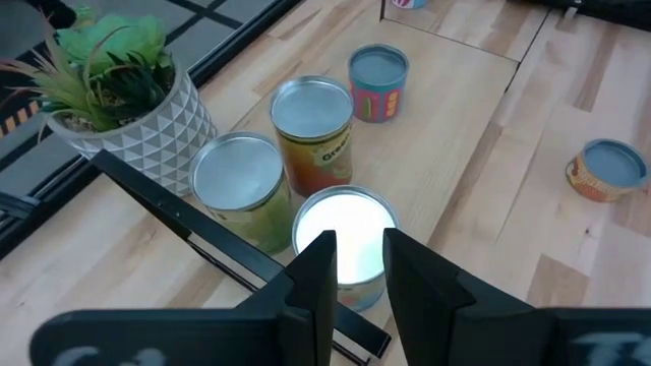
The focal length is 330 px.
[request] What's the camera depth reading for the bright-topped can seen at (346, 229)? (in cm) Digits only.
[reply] 21.6
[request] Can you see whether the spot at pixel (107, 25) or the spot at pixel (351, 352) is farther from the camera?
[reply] spot at pixel (107, 25)
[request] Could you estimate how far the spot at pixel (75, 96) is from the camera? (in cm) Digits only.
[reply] 26.7
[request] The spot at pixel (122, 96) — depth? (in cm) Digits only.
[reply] 28.7
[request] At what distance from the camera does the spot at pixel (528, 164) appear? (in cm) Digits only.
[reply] 39.6
